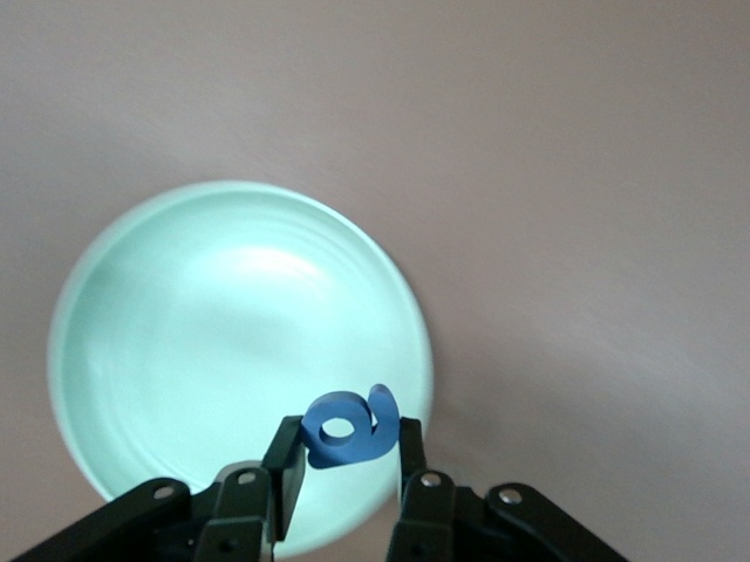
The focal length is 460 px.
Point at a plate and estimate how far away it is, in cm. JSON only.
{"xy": [232, 301], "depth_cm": 25.9}
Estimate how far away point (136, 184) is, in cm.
26.1
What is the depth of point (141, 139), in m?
0.260
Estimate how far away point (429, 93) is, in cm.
25.8
